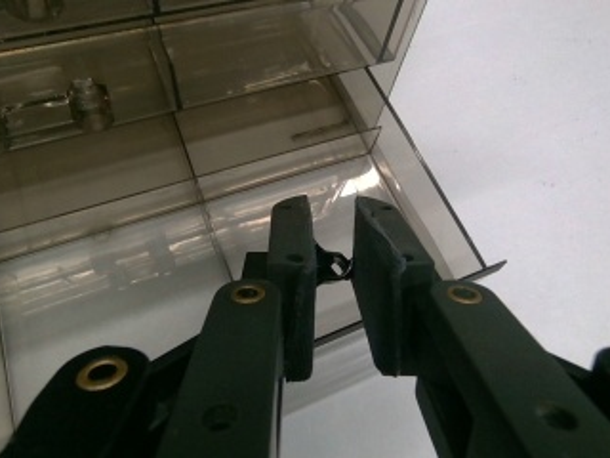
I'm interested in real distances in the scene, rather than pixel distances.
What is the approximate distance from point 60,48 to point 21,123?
0.91 inches

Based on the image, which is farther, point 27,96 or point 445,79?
point 445,79

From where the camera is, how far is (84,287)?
0.455ft

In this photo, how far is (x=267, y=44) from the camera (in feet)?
0.397

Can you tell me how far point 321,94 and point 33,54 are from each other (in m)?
0.118

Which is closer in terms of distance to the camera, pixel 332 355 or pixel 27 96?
pixel 27 96

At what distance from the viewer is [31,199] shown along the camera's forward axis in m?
0.150

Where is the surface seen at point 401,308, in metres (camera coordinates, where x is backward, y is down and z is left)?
(-0.081, 0.015, -0.019)

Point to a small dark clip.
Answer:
(334,260)

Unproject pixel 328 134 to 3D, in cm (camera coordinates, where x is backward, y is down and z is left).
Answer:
(-17.8, -4.1, -1.0)

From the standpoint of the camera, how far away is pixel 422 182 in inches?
6.71

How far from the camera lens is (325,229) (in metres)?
0.158

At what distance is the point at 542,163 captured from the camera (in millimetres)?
183

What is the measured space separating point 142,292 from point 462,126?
5.96 inches

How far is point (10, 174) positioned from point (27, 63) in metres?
0.076

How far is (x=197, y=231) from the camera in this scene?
15.2 cm

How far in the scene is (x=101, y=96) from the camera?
10.8 centimetres

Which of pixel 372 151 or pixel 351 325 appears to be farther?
pixel 372 151
